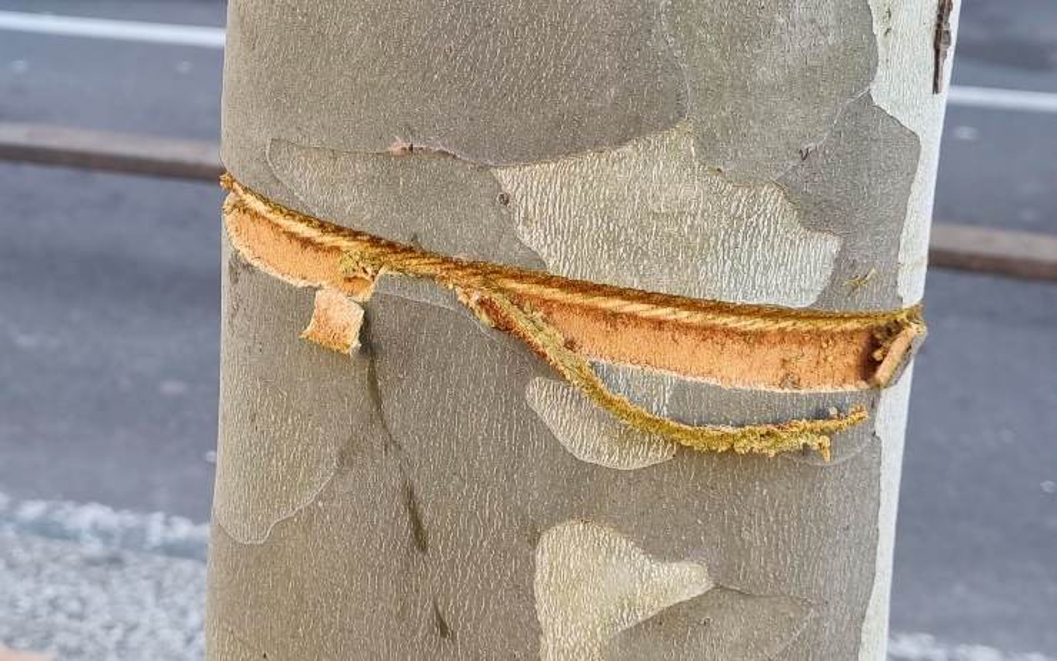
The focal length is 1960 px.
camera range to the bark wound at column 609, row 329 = 67.2 cm.
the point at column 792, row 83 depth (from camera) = 64.5 cm.
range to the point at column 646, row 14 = 63.7 cm.
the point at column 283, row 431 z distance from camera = 72.5 cm.
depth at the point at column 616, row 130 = 64.7 cm.
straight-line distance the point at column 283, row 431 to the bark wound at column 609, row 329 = 13.5 cm.
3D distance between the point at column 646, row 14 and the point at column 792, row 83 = 5.3 cm.
